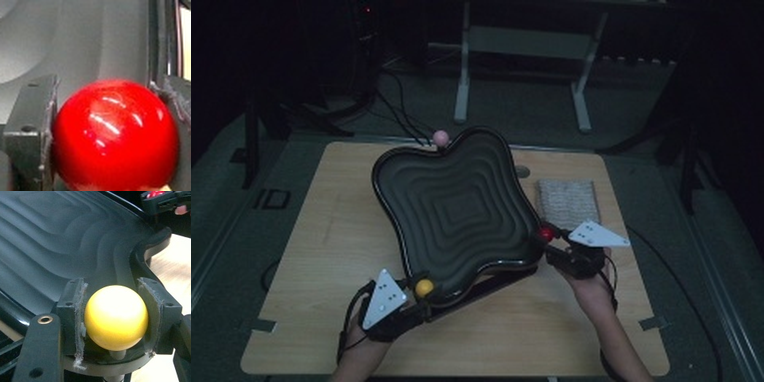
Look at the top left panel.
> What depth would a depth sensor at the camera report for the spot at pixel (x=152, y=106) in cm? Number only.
9.1
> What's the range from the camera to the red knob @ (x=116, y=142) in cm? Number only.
8.3
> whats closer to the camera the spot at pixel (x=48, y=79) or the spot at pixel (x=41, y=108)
spot at pixel (x=41, y=108)
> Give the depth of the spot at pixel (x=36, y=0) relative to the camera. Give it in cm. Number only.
18.1
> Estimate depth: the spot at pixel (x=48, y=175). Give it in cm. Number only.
8.0
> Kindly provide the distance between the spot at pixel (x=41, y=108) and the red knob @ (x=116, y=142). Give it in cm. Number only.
1.9
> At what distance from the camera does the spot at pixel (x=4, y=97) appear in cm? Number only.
15.8
